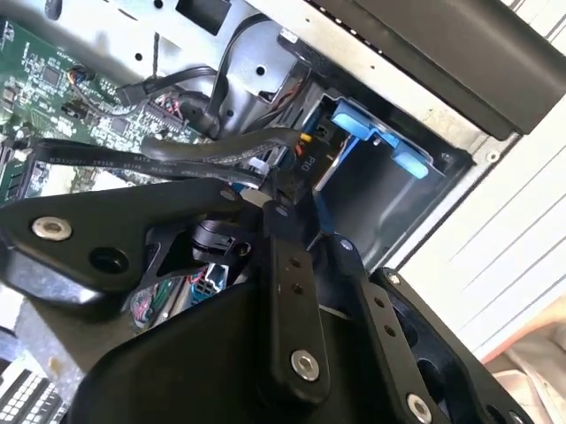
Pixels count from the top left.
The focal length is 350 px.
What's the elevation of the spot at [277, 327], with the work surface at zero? ~9.7 in
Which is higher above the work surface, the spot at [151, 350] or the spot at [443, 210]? The spot at [151, 350]
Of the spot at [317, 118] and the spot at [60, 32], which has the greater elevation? The spot at [317, 118]
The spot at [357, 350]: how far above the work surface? ~9.5 in
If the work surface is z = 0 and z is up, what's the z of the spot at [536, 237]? ~0.0 in
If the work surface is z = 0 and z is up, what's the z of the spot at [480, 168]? ~6.5 in
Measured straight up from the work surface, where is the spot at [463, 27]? ~6.5 in
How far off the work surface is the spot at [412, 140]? ~5.9 in
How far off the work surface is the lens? ~11.7 in
